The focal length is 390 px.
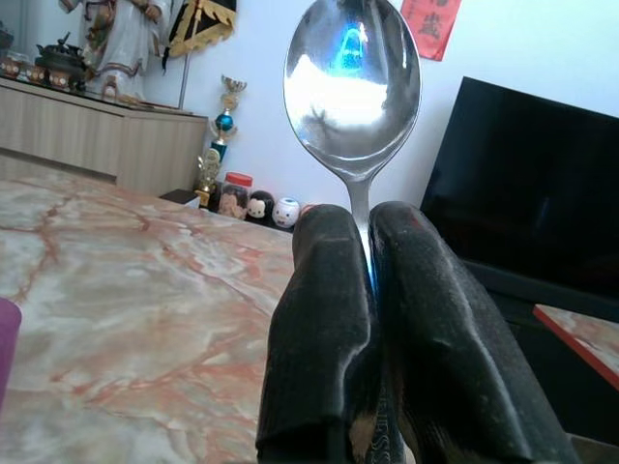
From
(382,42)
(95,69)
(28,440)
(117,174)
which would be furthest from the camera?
(95,69)

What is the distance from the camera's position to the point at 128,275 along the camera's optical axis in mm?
487

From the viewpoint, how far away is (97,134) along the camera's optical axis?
0.93 metres

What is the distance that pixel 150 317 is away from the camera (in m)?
0.41

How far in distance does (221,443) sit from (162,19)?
1317mm

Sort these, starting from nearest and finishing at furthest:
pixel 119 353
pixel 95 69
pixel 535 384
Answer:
pixel 535 384, pixel 119 353, pixel 95 69

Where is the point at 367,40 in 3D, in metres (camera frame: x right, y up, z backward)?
(0.017, 0.053, -0.108)

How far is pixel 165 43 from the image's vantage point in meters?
1.41

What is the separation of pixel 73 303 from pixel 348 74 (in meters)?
0.40

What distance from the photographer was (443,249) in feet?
0.23

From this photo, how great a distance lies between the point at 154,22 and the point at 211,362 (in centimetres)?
122.8

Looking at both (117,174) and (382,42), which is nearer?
(382,42)

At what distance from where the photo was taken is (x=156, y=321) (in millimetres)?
407

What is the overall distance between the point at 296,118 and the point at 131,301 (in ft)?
1.28

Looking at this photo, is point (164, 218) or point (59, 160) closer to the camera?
point (164, 218)

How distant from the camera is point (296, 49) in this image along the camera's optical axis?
0.11 m

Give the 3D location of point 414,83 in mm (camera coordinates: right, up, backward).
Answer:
(30, 41, -111)

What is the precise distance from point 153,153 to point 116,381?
35.49 inches

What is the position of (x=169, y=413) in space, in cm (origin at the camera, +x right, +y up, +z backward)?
(-10.5, -14.0, -29.4)

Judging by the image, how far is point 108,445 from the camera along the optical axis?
0.26m

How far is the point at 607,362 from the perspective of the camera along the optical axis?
0.60 m

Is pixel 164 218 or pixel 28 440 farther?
pixel 164 218

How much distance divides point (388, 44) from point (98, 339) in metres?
0.36
